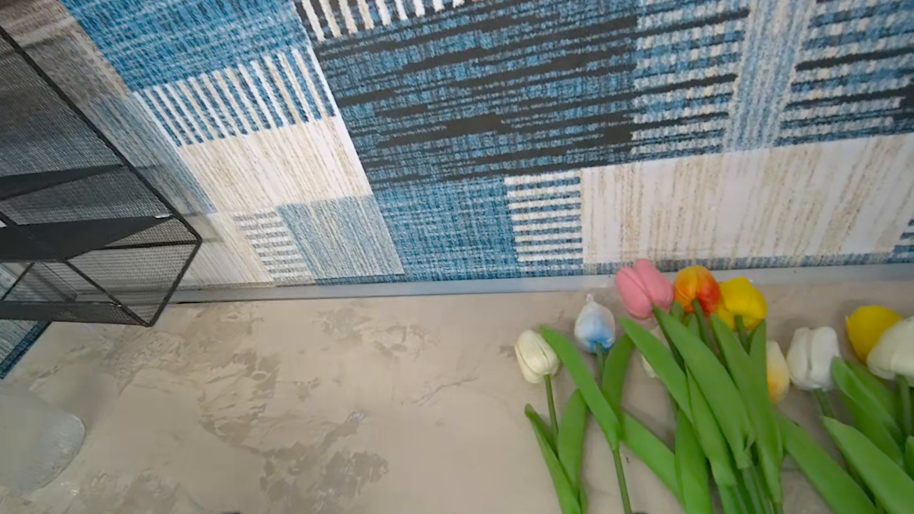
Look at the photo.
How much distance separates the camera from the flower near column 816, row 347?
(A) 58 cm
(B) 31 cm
(B) 31 cm
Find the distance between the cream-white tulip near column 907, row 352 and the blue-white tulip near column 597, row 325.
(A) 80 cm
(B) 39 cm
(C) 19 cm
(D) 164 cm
(C) 19 cm
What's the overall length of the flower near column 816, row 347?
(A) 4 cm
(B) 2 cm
(A) 4 cm
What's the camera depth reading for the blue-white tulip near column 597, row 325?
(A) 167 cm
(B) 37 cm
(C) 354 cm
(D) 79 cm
(B) 37 cm
